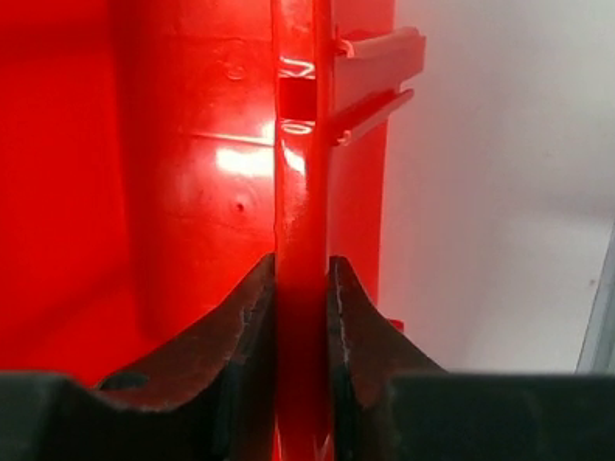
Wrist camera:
Query: how far the red bin near (53, 134) from the point at (385, 24)
Result: approx. 0.105 m
Query: depth of the red bin near (53, 134)
Result: approx. 0.186 m
Query: Determine whether the point at (216, 301) is positioned at a distance of less than 0.1 m from the camera.
Result: no
